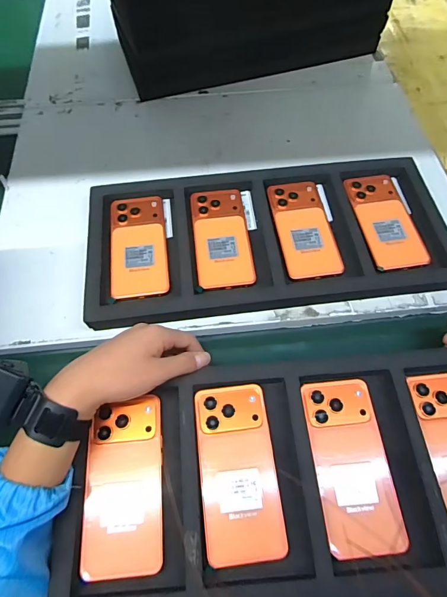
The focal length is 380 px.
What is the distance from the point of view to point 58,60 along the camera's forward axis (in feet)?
2.485

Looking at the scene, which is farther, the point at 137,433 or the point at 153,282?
the point at 153,282

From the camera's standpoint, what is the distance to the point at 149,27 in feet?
1.937

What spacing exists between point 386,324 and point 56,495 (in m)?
0.436

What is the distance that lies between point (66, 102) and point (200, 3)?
28.8 cm

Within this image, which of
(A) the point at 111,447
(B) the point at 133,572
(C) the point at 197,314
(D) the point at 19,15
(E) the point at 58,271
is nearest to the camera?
(B) the point at 133,572

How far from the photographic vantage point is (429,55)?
30.20 inches

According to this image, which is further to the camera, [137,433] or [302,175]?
[302,175]

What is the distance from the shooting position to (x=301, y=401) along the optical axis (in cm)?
41.0

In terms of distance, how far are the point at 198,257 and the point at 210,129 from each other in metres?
0.271

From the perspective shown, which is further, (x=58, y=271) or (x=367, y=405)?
(x=58, y=271)

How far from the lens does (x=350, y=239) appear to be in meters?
0.514

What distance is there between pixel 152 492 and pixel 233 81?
0.682 m

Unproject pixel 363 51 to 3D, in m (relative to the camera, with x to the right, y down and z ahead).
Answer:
(0.268, -0.474, 0.729)

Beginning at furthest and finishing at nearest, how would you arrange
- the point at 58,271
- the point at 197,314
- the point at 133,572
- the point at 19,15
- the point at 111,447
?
1. the point at 19,15
2. the point at 58,271
3. the point at 197,314
4. the point at 111,447
5. the point at 133,572

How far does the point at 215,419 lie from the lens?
0.406 meters

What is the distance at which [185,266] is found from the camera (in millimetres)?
489

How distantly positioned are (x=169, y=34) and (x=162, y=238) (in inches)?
13.89

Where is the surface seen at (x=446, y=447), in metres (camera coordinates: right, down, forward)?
(0.230, 0.153, 0.391)

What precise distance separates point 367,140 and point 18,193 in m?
0.580

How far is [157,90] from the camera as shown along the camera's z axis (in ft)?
2.226

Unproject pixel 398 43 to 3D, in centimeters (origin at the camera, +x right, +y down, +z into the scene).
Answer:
(36.2, -52.7, 78.3)

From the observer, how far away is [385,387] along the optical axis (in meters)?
0.413
